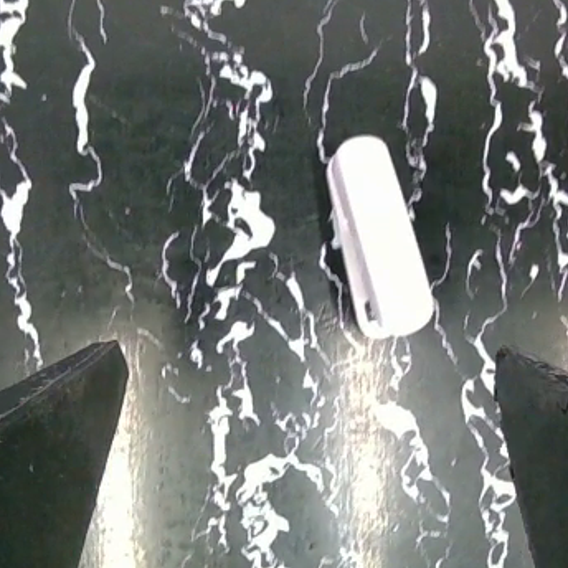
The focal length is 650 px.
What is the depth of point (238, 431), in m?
0.358
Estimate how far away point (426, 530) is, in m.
0.373
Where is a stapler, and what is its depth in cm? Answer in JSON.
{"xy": [380, 236], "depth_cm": 32.6}
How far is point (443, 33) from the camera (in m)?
0.387
